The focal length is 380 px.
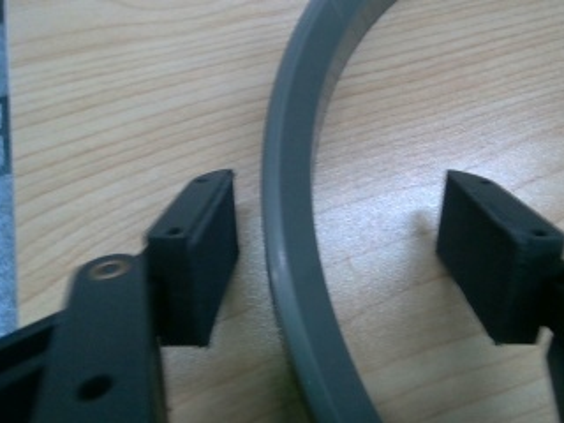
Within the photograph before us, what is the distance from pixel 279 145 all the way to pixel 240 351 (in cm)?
5.4

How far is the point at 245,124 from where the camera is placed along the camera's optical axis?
0.402 ft

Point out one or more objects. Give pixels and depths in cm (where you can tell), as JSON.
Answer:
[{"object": "tabletop", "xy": [490, 97], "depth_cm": 12.0}, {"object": "grey ring", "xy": [289, 256]}]

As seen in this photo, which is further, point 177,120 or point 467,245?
point 177,120

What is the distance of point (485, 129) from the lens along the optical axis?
11.7 centimetres

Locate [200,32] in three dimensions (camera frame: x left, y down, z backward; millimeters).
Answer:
(28, -62, -136)

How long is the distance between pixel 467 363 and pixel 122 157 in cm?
11.5

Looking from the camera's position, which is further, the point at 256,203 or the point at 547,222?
the point at 256,203

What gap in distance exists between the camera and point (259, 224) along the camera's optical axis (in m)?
0.111

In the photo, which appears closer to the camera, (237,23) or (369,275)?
(369,275)

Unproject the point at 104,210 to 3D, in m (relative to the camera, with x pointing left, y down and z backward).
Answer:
(0.051, 0.000, -0.115)

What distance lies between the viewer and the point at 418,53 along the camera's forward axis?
0.419ft

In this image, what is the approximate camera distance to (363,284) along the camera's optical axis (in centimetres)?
10.3

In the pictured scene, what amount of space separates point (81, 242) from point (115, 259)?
0.047 metres

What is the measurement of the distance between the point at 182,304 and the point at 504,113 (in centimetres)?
11.3

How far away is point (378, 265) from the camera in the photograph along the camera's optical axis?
105 millimetres

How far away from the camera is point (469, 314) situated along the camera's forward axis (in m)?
0.099

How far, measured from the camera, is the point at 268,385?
0.318 ft
